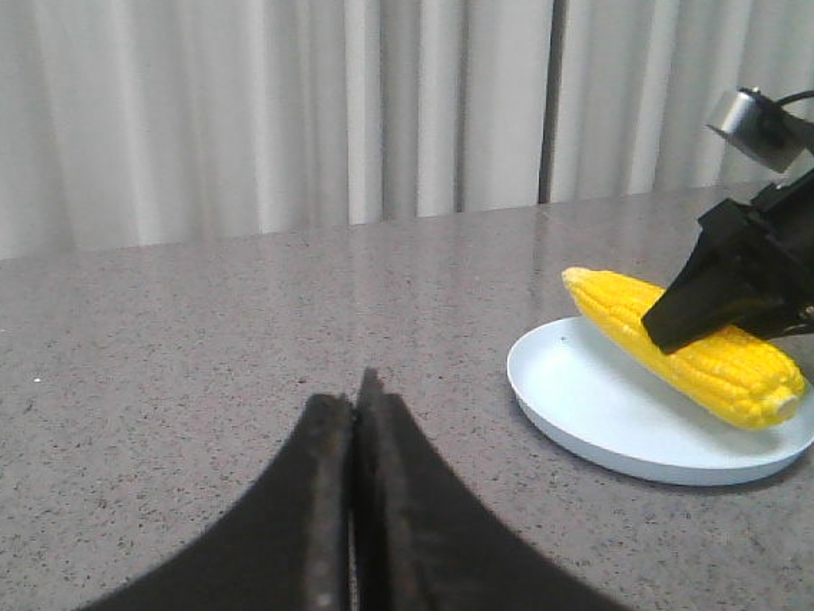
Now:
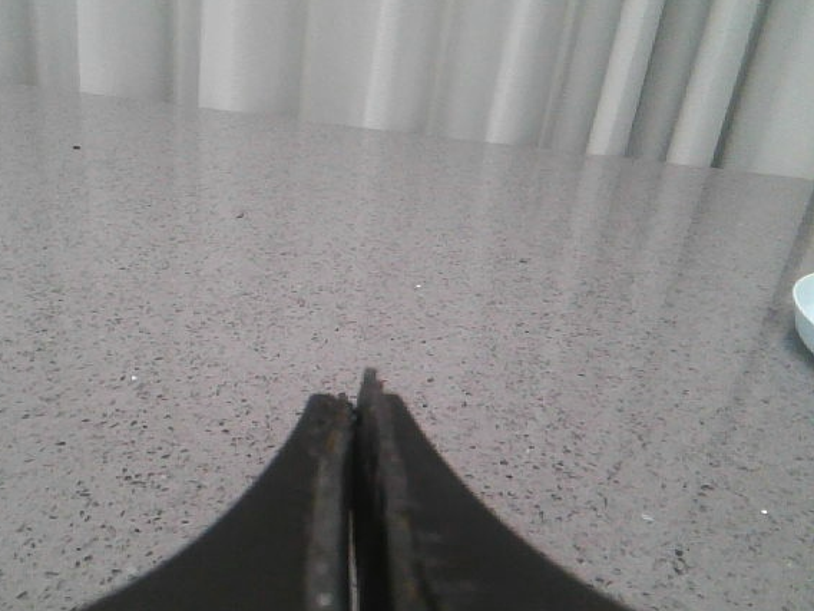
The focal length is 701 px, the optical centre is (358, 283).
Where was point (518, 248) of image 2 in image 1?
[296, 366]
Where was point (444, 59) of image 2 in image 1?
[203, 167]
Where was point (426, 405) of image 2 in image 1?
hidden
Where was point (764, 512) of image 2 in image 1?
hidden
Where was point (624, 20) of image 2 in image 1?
[350, 108]
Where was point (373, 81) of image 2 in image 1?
[139, 201]
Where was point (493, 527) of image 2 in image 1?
on the gripper
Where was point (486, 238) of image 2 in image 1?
[268, 362]
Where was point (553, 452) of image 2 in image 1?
hidden
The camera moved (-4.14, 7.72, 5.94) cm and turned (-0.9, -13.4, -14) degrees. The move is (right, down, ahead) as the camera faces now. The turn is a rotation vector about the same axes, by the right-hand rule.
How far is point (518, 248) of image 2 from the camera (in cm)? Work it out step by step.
Same point in image 1: (296, 366)
Lens distortion: small
Corrected for the turn = (296, 366) rotated by (0.9, 13.4, 14) degrees = (442, 358)
Shift in y = 358 - 248 = 110 px
Pixels from centre = 358 - 283 = 75 px
Depth = (focal length · move down - pixels from centre · move ahead) / shift = (701 · 7.72 - 75 · 5.94) / 110 = (5411.72 - 445.5) / 110 = 4966.22 / 110 = 45.1 cm
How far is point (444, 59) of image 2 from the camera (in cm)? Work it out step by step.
Same point in image 1: (203, 167)
Lens distortion: small
Corrected for the turn = (203, 167) rotated by (0.9, 13.4, 14) degrees = (401, 144)
Shift in y = 144 - 59 = 85 px
Pixels from centre = 144 - 283 = -139 px
Depth = (focal length · move down - pixels from centre · move ahead) / shift = (701 · 7.72 - (-139) · 5.94) / 85 = (5411.72 - (-825.66)) / 85 = 6237.38 / 85 = 73.4 cm
